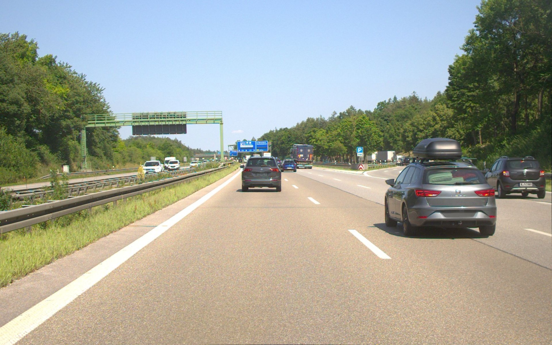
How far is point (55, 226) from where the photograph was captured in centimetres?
1691

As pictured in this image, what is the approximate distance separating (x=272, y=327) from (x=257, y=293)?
6.99 feet

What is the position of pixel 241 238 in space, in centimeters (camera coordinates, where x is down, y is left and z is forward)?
(127, 59, 1801)

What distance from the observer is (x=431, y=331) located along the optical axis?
8587mm

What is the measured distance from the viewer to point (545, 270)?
13.1m

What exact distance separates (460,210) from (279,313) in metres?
8.01

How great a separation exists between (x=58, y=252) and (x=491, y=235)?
860cm

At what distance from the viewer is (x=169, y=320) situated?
9.05m

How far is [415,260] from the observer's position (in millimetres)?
14346

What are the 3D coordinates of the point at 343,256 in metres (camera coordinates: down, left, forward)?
(1.31, -1.04, 14.87)

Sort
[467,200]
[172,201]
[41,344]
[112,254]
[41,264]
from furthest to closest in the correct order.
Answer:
[172,201] > [467,200] > [112,254] > [41,264] > [41,344]

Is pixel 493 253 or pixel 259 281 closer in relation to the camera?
pixel 259 281

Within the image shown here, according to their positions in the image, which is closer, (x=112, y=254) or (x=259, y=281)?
(x=259, y=281)

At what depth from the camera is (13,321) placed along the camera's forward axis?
8828 millimetres

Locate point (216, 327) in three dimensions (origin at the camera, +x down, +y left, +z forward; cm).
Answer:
(139, 51, 867)

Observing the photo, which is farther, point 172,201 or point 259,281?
point 172,201

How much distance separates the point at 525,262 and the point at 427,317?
17.3 ft

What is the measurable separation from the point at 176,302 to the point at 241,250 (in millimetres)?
5649

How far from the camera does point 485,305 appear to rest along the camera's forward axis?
32.9 ft

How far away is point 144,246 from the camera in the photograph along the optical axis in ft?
53.3

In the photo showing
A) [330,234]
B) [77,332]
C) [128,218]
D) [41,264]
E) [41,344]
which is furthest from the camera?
[128,218]

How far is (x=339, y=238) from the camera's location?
18.2 m

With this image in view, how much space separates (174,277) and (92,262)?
2.09 meters
